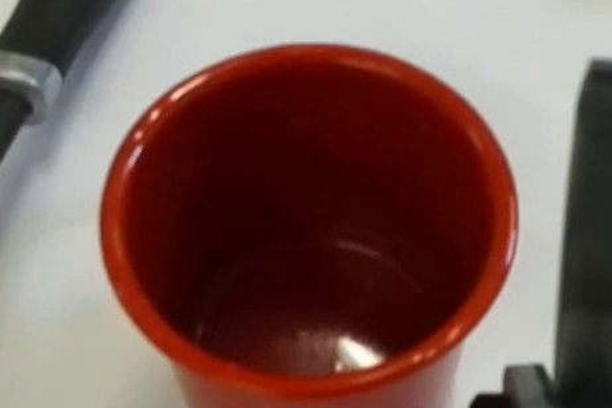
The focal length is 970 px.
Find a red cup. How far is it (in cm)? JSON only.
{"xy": [306, 220], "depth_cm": 29.0}
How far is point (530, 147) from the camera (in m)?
0.324
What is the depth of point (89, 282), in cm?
30.0
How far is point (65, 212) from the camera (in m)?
0.311
